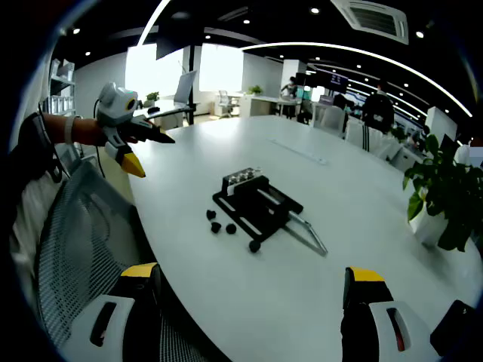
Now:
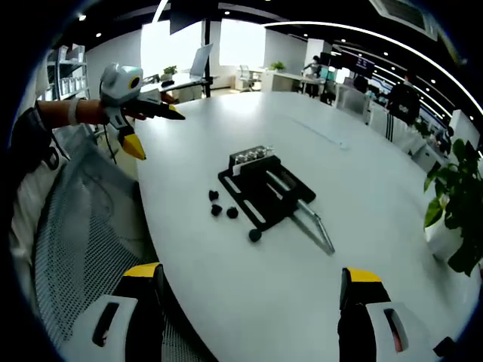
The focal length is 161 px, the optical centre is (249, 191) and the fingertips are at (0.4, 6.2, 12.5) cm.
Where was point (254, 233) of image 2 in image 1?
[254, 244]
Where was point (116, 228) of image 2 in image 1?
[115, 252]
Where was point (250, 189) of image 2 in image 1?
[243, 207]
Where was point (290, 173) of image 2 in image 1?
[277, 191]
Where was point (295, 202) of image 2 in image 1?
[286, 214]
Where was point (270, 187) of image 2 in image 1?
[263, 203]
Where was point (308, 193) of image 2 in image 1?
[296, 206]
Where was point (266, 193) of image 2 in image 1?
[259, 209]
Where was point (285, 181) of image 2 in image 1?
[275, 197]
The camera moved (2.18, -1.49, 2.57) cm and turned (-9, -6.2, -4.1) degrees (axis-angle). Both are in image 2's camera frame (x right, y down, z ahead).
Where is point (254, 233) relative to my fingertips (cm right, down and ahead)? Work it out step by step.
In image 1: (254, 244)
Lens distortion: too large to triangulate
Depth ≈ 22.6 cm
Right of the camera = (x − centre x) × depth ÷ focal length = (254 − 249) × 22.6 ÷ 161 = 0.7 cm
Down from the camera = (y − centre y) × depth ÷ focal length = (233 − 191) × 22.6 ÷ 161 = 5.9 cm
From the fingertips = (right, down, depth) − fingertips = (0.7, 5.9, 22.6) − (0.4, 6.2, 12.5) = (0.3, -0.3, 10.1) cm
Is that point where the fingertips would close? no
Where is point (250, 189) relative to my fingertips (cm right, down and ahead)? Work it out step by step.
In image 1: (243, 207)
Lens distortion: too large to triangulate
Depth ≈ 29.3 cm
Right of the camera = (x − centre x) × depth ÷ focal length = (250 − 249) × 29.3 ÷ 161 = 0.2 cm
Down from the camera = (y − centre y) × depth ÷ focal length = (189 − 191) × 29.3 ÷ 161 = -0.4 cm
From the fingertips = (right, down, depth) − fingertips = (0.2, -0.4, 29.3) − (0.4, 6.2, 12.5) = (-0.2, -6.6, 16.8) cm
Is that point where the fingertips would close? no
